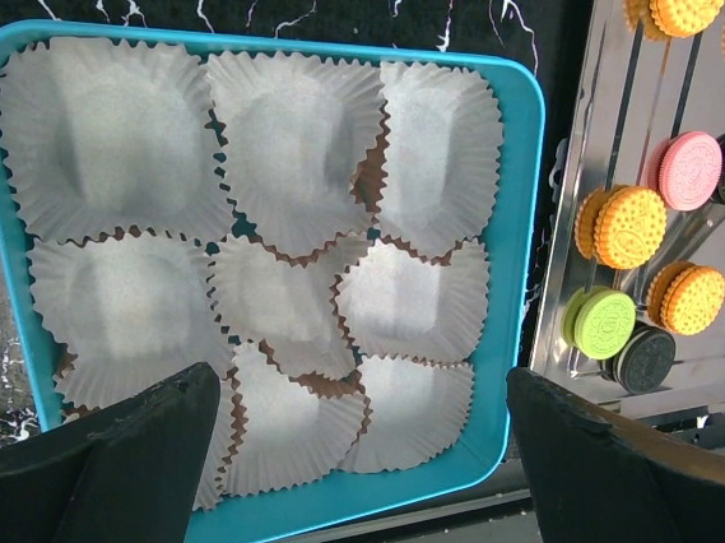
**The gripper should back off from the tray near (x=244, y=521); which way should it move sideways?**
right

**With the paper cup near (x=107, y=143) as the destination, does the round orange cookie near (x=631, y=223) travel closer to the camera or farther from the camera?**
closer

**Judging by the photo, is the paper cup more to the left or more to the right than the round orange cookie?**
left

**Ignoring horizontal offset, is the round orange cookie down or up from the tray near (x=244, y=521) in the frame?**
up

